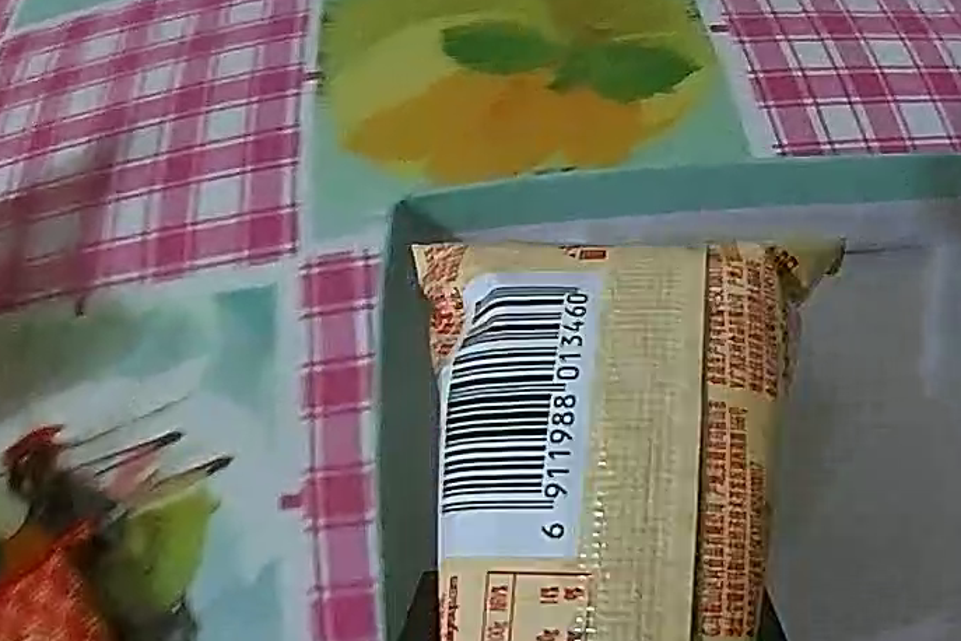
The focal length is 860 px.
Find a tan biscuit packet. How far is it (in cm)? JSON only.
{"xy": [604, 385], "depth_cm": 10.7}
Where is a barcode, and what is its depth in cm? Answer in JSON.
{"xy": [519, 367], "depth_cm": 10.9}
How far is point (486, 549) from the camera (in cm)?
10.1
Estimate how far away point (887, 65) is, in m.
0.235
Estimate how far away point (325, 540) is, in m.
0.171
